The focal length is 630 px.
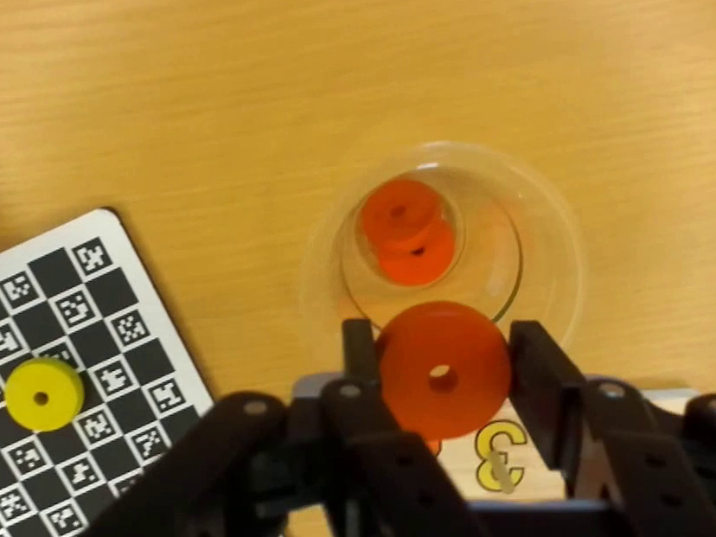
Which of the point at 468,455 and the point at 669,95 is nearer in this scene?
the point at 669,95

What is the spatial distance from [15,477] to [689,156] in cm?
37.4

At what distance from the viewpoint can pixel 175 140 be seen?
0.989 ft

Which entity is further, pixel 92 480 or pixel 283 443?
pixel 92 480

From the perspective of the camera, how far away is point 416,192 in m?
0.294

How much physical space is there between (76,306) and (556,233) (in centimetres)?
24.0

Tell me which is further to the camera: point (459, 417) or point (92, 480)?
point (92, 480)

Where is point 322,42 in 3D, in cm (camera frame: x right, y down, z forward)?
(-1.7, -10.4, 29.4)

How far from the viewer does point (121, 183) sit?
0.305m

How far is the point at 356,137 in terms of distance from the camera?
304 mm

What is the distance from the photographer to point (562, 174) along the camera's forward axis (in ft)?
1.025

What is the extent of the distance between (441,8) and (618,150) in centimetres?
10.8

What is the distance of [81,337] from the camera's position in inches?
12.25

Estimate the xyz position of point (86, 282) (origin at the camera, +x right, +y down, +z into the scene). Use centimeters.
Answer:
(-13.4, 0.7, 30.6)

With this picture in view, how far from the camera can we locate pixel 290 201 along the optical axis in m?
0.310

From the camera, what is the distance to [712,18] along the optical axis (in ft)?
0.979

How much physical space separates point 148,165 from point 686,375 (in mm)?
295
